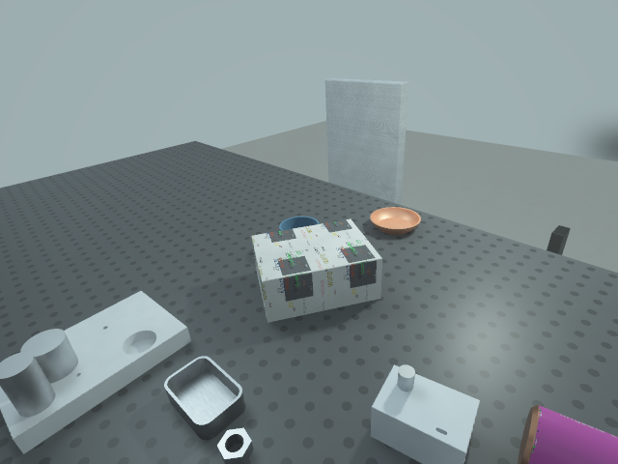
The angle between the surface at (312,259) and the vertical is 90 deg.
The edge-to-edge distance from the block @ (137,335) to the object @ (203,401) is 6 cm.
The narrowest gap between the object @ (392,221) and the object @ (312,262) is 10 cm.
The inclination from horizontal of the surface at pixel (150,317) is 0 deg.
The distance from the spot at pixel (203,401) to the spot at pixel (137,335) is 16 cm.
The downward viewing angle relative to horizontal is 28 deg.
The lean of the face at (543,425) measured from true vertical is 79 deg.
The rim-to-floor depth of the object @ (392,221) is 2 cm.
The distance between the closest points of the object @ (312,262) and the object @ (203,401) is 11 cm.
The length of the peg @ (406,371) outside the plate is 2 cm.
